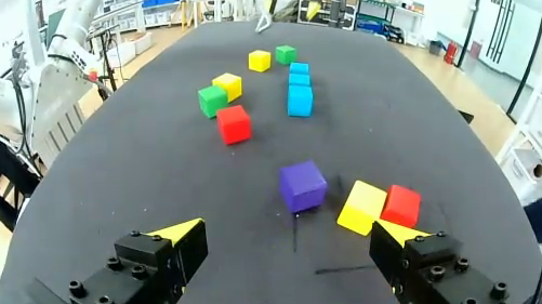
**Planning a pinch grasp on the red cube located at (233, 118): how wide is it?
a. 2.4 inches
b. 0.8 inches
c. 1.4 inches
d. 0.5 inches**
c.

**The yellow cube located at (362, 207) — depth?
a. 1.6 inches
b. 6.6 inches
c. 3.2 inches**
b.

